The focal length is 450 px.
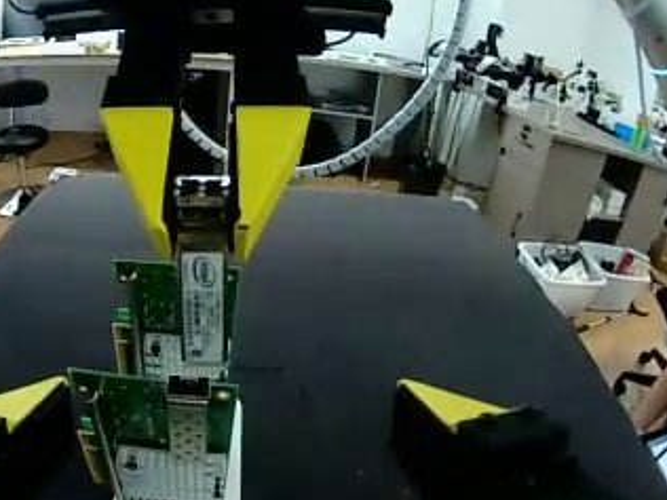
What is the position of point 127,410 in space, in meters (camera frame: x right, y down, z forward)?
(-0.078, 0.065, 0.154)

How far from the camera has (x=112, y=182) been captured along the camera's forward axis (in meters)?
0.596

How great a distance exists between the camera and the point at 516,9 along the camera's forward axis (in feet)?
8.467

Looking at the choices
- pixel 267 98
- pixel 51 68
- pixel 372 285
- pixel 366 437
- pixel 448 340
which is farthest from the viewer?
pixel 51 68

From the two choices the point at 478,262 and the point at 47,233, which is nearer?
the point at 47,233

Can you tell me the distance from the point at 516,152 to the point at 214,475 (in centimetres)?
207.2

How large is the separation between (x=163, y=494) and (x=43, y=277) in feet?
1.031

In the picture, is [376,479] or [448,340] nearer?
[376,479]

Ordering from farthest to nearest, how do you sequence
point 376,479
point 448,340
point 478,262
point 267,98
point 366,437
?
point 478,262 → point 448,340 → point 366,437 → point 376,479 → point 267,98

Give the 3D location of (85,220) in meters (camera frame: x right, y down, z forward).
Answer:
(-0.311, -0.036, 0.497)

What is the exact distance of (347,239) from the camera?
1.879ft

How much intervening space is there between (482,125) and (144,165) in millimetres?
2495

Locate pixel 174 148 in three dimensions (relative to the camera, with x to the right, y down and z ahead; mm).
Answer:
(-51, -33, 135)

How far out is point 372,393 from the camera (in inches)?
14.22

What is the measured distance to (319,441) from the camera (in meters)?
0.310

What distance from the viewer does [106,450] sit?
0.523 feet

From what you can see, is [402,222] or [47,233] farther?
[402,222]

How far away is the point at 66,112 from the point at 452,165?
8.615 ft

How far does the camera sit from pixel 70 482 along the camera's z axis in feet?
0.739

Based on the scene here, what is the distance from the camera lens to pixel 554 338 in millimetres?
463

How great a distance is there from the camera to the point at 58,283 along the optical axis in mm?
386

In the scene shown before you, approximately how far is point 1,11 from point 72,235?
303.5cm

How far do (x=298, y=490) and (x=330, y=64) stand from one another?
2.402 m
